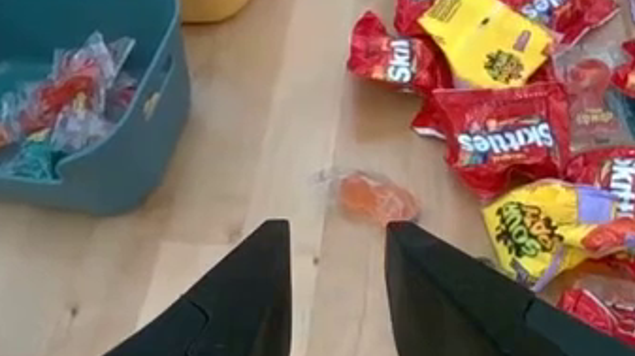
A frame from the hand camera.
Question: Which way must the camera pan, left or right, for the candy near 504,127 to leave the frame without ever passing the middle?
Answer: left

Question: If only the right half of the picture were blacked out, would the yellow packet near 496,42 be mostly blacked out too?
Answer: yes

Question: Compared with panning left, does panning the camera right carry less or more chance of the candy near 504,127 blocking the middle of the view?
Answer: more

